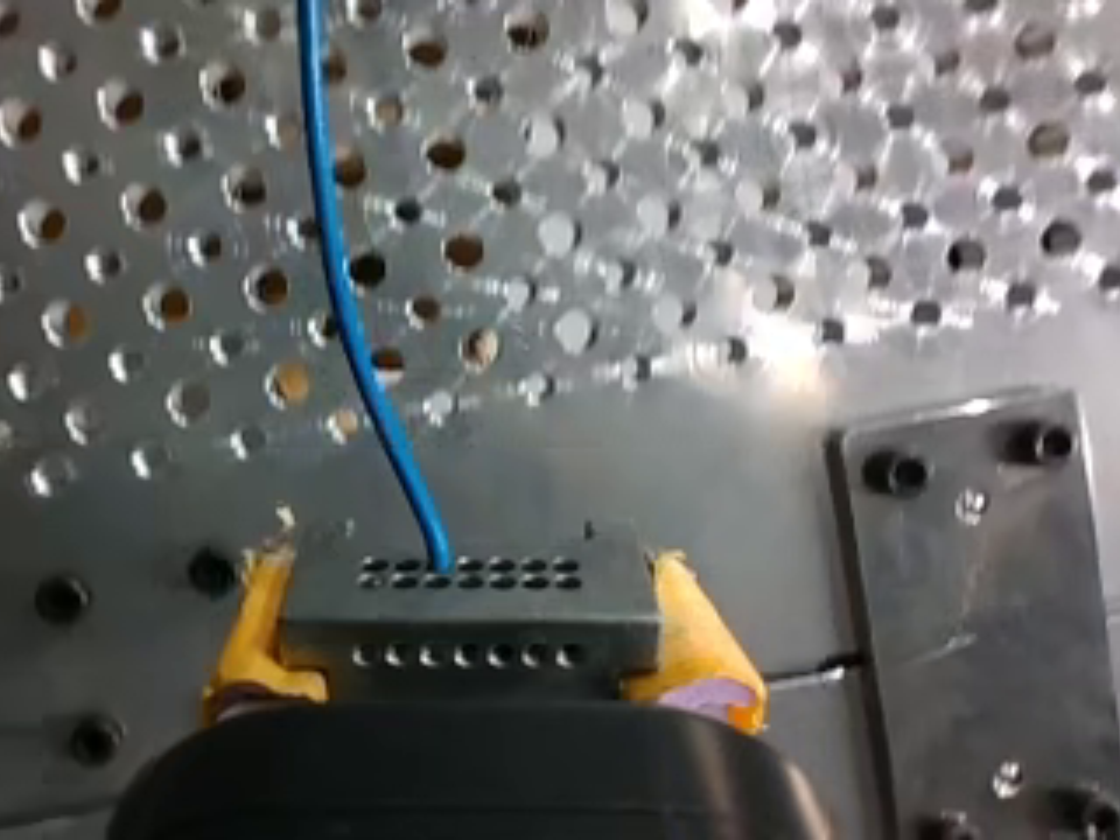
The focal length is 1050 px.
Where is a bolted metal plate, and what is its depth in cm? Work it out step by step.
Location: (981, 593)
Endpoints: (854, 640), (1104, 609)
Apparent size = √((1104 − 854)² + (640 − 609)²) = 252 px
Actual size ≈ 5.2 cm
Distance = focal length × actual size / apparent size = 1050 × 5.2 / 252 = 21.7 cm
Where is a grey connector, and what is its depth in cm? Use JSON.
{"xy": [467, 607], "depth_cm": 11.3}
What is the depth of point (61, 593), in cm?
21.3
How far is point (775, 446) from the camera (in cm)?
21.8
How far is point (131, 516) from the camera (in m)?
0.214
